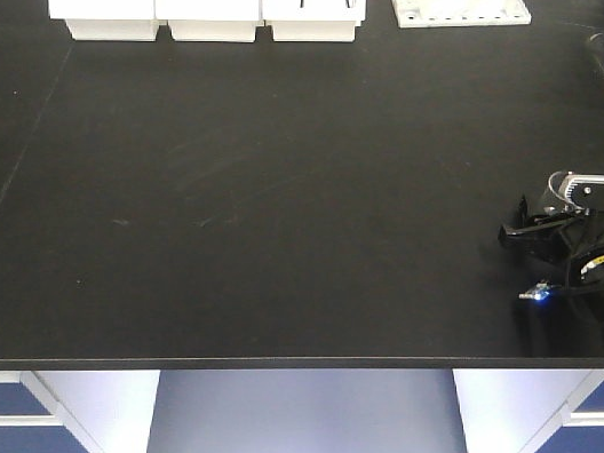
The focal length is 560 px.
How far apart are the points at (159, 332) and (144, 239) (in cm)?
12.3
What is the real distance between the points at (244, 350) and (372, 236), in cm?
19.9
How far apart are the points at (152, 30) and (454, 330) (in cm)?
65.6
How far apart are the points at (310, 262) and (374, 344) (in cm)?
12.0
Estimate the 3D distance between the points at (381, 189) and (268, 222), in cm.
14.8
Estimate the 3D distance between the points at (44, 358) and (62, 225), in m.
0.170
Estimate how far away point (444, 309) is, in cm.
59.1
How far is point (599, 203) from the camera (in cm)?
52.8
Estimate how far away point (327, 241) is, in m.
0.652
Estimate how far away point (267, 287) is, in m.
0.607
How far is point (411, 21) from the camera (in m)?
0.936
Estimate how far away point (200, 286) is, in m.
0.608
